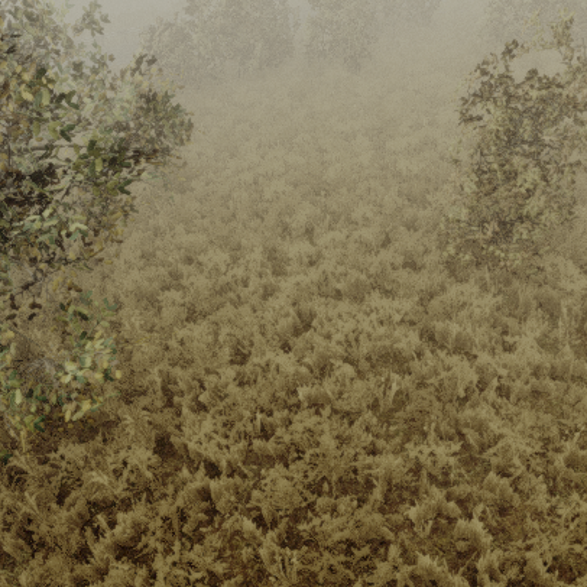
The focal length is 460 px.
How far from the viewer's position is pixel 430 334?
663 centimetres

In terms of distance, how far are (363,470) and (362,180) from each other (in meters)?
6.10

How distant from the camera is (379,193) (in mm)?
9212

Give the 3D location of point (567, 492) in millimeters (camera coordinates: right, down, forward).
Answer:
(2606, 1906, 4812)

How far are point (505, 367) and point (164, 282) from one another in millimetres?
5780

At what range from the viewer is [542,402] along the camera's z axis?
5.55 meters

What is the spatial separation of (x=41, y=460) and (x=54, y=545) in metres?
1.22

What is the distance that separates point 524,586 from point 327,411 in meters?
2.22

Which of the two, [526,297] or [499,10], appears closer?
[526,297]

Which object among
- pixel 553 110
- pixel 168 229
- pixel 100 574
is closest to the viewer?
pixel 100 574

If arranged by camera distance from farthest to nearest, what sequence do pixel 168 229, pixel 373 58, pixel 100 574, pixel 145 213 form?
1. pixel 373 58
2. pixel 145 213
3. pixel 168 229
4. pixel 100 574

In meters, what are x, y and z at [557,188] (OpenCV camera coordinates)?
(3.41, -1.39, 6.40)

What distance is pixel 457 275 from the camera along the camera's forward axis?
24.2ft

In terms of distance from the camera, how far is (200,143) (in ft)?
42.9

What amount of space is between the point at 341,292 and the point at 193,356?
2469 mm

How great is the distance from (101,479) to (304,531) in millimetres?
2276

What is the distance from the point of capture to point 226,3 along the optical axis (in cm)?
1552

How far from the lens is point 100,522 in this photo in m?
5.05

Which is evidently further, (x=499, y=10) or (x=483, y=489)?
(x=499, y=10)

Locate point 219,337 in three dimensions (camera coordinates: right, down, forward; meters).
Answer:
(-1.10, 0.62, 6.59)

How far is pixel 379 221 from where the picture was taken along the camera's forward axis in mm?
8047

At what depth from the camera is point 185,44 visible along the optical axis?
17061 mm

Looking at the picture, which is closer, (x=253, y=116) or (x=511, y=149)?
(x=511, y=149)
